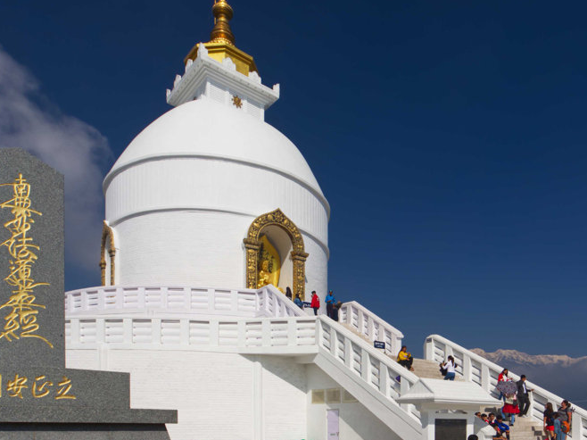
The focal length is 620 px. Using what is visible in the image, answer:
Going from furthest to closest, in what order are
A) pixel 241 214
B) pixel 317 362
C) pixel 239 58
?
pixel 239 58 → pixel 241 214 → pixel 317 362

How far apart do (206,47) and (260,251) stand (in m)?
12.7

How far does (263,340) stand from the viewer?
1820cm

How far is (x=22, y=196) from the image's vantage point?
26.6 feet

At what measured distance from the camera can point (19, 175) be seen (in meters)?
8.11

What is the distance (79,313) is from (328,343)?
26.9ft

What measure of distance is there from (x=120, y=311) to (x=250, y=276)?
5.18 meters

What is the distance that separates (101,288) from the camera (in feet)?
67.3

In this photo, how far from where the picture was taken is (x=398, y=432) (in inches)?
551

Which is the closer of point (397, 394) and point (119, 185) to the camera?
point (397, 394)

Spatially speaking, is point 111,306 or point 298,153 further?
point 298,153

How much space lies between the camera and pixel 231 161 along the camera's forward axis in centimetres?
2439

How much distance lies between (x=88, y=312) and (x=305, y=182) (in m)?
10.2

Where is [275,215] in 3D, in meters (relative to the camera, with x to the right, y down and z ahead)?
(-0.68, -0.16, 24.21)

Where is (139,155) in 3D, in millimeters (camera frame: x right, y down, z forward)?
(-6017, -2520, 25303)

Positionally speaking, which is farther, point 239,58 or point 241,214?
point 239,58

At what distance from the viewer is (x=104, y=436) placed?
302 inches

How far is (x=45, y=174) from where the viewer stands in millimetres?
8335

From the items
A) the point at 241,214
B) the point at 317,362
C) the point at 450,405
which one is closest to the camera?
the point at 450,405

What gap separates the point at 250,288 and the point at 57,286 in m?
14.3

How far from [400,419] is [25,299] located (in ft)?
29.8

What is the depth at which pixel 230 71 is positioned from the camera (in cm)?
3028

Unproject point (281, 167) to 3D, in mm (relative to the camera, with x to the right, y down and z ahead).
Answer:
(-449, -2107, 25212)
